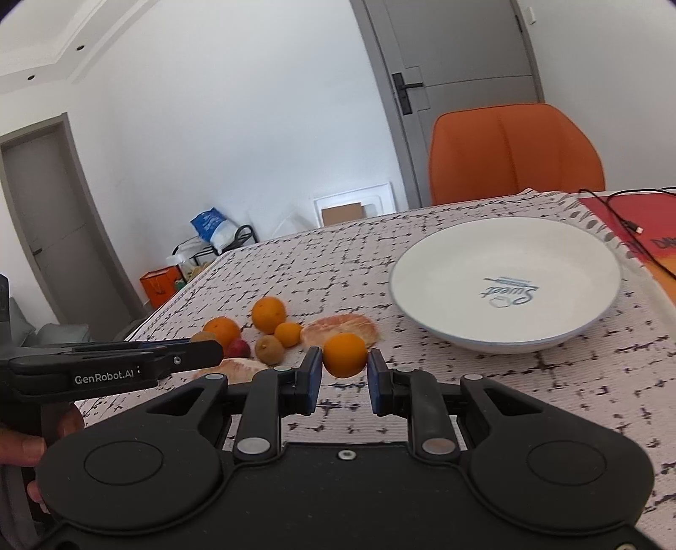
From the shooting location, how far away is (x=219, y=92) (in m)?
1.596

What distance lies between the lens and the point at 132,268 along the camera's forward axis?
7.804ft

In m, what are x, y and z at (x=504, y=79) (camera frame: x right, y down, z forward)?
(0.819, -1.037, 1.254)

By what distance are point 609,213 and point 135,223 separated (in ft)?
9.481

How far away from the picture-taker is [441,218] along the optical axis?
46.5cm

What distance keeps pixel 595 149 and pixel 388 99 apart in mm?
1165

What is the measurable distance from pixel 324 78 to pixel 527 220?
1590 millimetres

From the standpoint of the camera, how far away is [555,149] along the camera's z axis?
2.048 feet

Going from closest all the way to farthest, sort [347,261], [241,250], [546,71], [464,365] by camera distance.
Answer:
[464,365]
[347,261]
[241,250]
[546,71]

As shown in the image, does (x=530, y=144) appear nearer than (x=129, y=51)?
Yes

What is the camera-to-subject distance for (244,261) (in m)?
0.556

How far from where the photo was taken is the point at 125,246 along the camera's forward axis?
2320 mm

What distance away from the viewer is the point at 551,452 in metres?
0.046

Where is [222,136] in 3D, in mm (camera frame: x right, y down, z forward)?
(-793, -899, 1747)

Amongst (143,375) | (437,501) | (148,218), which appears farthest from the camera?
(148,218)

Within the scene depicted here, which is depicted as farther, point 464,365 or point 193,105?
point 193,105

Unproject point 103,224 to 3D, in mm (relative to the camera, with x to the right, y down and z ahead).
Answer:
(-2170, -480, 2161)

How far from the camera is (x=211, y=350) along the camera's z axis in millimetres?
183

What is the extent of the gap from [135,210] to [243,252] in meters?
2.236

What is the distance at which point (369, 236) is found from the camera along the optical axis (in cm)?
47.0

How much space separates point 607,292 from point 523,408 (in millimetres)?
181

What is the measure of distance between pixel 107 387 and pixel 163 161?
7.637 feet

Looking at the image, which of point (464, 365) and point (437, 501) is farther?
point (464, 365)
